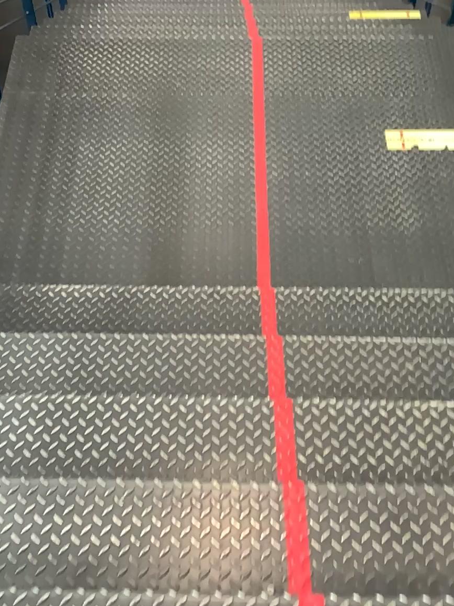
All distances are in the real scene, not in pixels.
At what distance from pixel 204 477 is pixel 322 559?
1.11ft

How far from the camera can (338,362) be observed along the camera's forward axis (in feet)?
8.30

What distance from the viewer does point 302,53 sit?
12.8 ft

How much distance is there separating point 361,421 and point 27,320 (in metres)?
1.12

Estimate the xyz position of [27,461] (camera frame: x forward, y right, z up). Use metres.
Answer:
(2.07, -0.49, -0.39)

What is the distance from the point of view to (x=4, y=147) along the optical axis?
342 cm

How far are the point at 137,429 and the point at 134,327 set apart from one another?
1.77 ft

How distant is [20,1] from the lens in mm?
4248

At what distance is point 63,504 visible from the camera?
1923mm

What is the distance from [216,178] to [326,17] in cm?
163

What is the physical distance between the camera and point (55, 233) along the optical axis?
125 inches

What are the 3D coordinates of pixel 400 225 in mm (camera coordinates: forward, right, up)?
(3247, 672, 301)

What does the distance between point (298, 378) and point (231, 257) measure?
779 millimetres

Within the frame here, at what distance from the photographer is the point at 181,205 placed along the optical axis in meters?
3.28

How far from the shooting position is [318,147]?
11.3ft

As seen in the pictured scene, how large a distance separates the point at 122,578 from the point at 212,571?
0.19 meters

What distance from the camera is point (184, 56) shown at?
378cm

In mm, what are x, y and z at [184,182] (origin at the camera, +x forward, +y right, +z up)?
(3344, -170, 487)
